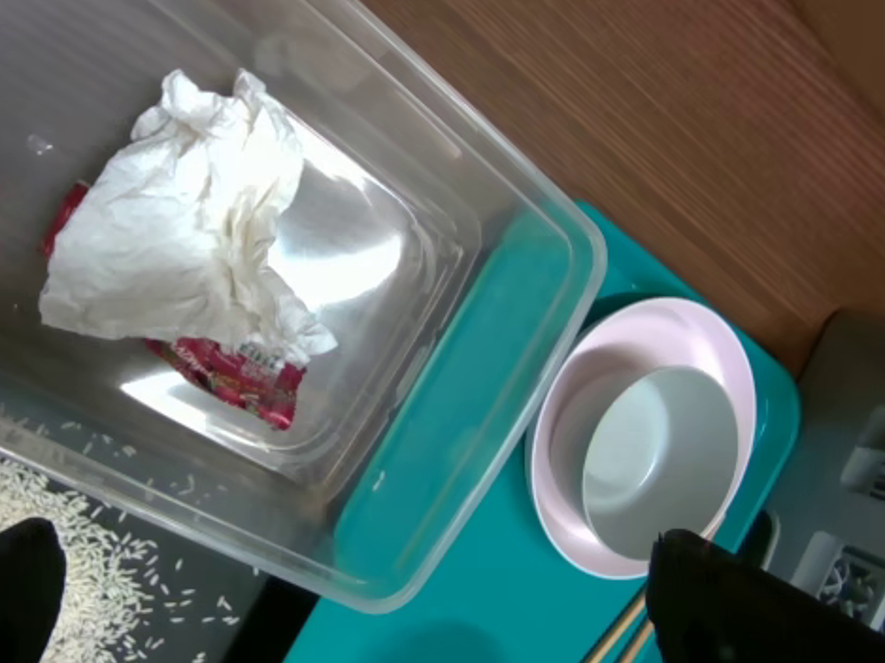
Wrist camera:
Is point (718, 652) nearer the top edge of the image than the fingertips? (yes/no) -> No.
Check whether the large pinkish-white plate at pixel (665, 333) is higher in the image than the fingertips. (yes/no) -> Yes.
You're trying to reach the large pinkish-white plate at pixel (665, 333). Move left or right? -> Confirmed: right.
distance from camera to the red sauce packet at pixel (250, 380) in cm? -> 28.1 centimeters or so.
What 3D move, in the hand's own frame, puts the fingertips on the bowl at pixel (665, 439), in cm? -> The TCP reaches the bowl at pixel (665, 439) after a tool-frame translation of 20.6 centimeters to the right, 17.0 centimeters down and 26.8 centimeters forward.
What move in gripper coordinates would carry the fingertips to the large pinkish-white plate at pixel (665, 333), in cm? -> It's 19.9 centimeters to the right, 10.1 centimeters down and 28.7 centimeters forward.
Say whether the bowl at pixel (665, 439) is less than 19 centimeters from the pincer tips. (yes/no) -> No
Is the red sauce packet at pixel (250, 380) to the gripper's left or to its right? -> Left.
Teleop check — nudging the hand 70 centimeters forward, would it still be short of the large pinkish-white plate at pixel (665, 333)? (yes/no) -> No
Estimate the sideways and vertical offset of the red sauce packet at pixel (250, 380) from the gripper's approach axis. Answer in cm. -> To line the gripper up with the red sauce packet at pixel (250, 380) in its own frame, it should move 4.9 centimeters to the left and 7.0 centimeters down.
